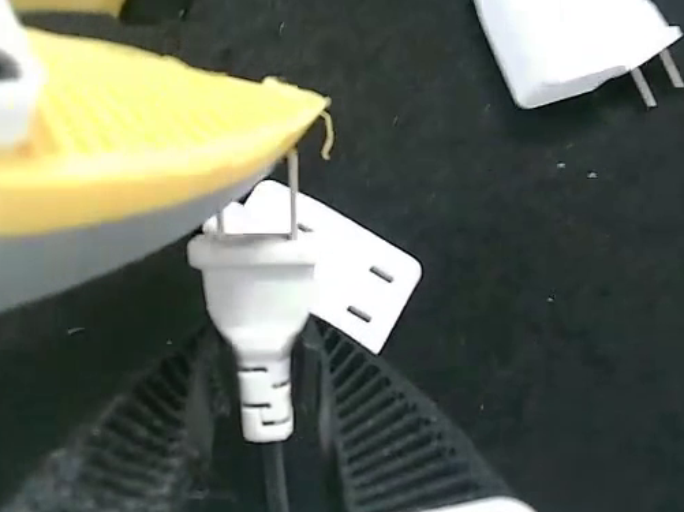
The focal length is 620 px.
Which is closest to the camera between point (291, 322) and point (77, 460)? Closer: point (77, 460)
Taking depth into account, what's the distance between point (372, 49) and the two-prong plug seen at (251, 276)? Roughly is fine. I get 98 mm.
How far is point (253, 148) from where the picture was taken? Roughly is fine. 75 mm from the camera.
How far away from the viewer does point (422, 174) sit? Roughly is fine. 182 mm from the camera.
